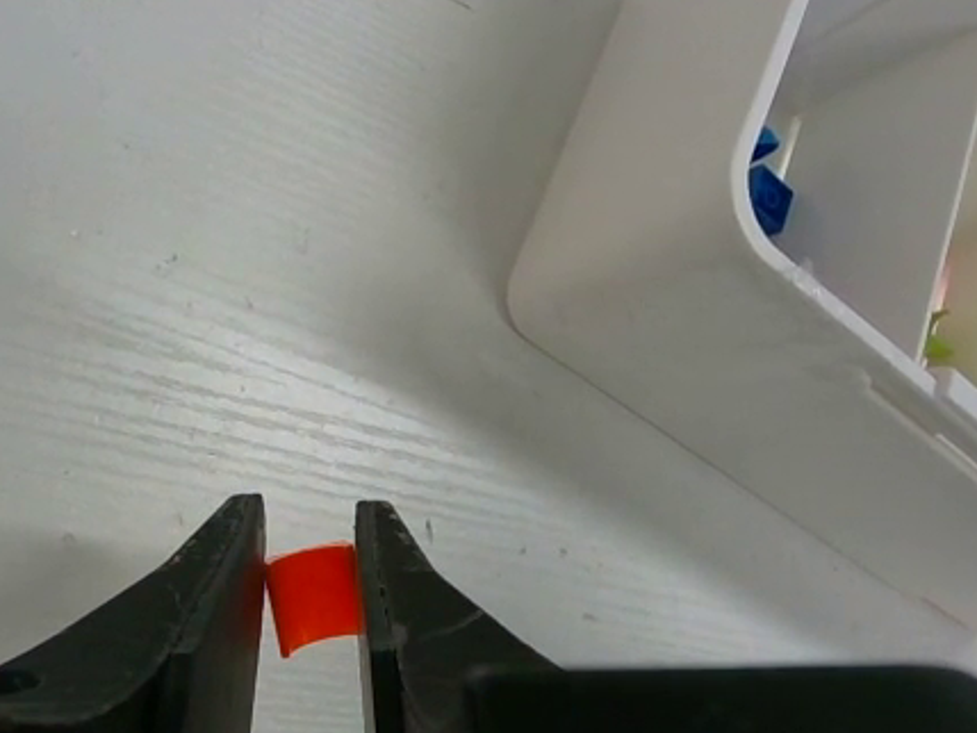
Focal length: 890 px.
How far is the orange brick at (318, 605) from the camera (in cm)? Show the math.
Real size ≈ 1.5 cm
Endpoints: (307, 550), (325, 639)
Size in pixels = √((325 − 307)² + (639 − 550)²) = 91 px
Distance = focal length × real size ÷ size in pixels = 890 × 1.5 ÷ 91 = 14.7 cm
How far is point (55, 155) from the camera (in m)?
0.198
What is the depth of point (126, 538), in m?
0.197
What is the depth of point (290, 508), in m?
0.214
